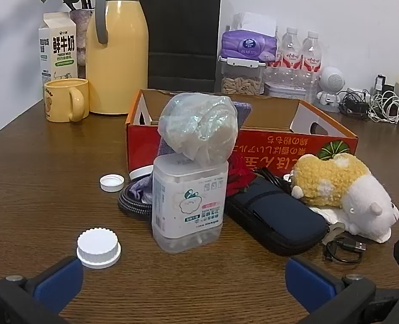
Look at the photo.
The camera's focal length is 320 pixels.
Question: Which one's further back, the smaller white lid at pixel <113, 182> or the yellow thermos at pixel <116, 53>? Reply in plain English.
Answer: It's the yellow thermos.

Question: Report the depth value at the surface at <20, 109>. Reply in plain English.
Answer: 88.0 cm or so.

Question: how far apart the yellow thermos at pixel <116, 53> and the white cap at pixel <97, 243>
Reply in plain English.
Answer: About 46.1 cm, straight-line.

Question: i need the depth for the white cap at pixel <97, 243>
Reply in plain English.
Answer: Depth: 26.1 cm.

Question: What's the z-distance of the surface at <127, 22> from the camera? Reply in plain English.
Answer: The surface at <127, 22> sits about 59.5 cm away.

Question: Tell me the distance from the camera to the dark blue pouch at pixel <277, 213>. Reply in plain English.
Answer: 30.8 cm from the camera.

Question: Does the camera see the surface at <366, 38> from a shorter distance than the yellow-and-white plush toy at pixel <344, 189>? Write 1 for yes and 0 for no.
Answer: 0

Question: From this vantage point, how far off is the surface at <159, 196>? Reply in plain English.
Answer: I'd estimate 26.8 cm.

